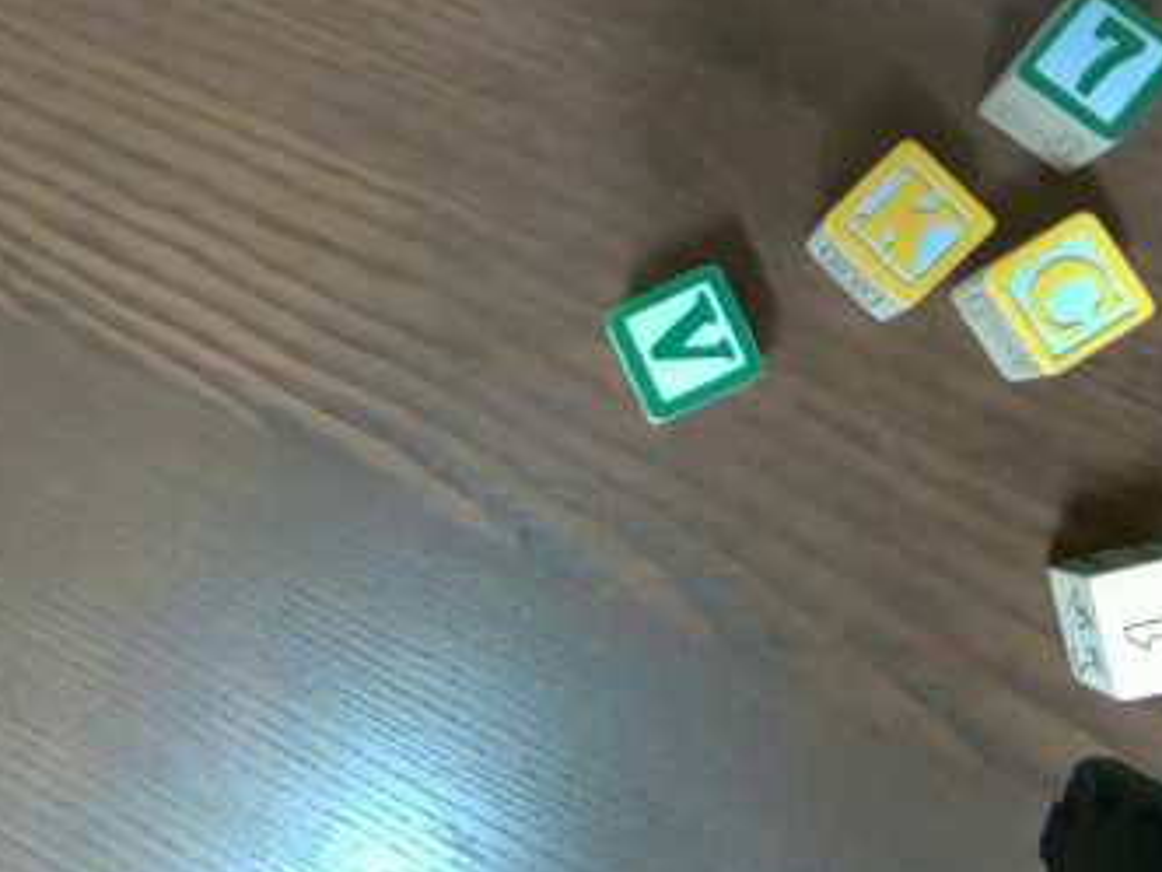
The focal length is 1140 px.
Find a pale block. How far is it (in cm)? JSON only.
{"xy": [1146, 611], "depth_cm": 26.5}
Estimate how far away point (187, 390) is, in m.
0.33
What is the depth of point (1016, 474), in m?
0.30
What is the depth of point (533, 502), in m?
0.31
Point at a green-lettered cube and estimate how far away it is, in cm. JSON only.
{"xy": [684, 341], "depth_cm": 28.0}
